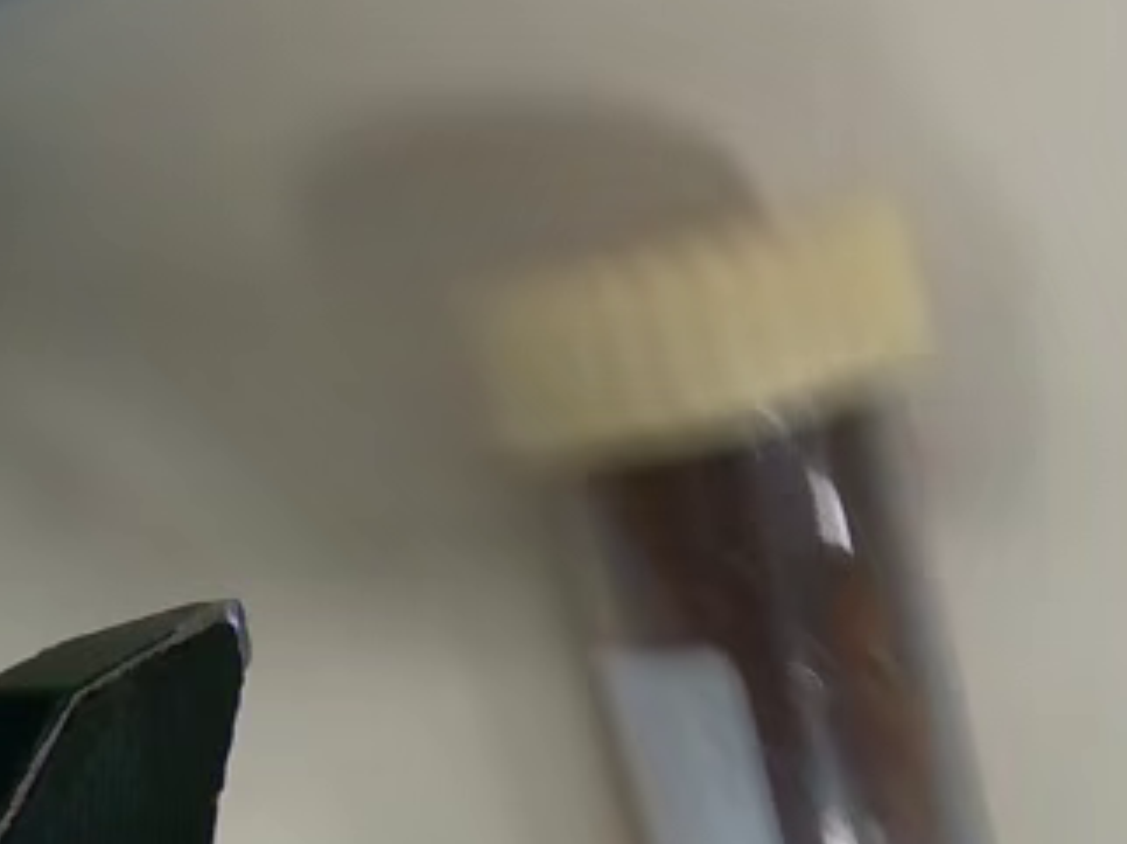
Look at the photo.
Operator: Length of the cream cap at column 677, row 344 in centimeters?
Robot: 3.5 cm
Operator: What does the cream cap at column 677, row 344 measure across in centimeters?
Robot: 1.7 cm
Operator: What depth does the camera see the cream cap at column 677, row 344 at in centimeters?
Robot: 10.5 cm
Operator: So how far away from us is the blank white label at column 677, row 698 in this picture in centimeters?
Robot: 11.3 cm
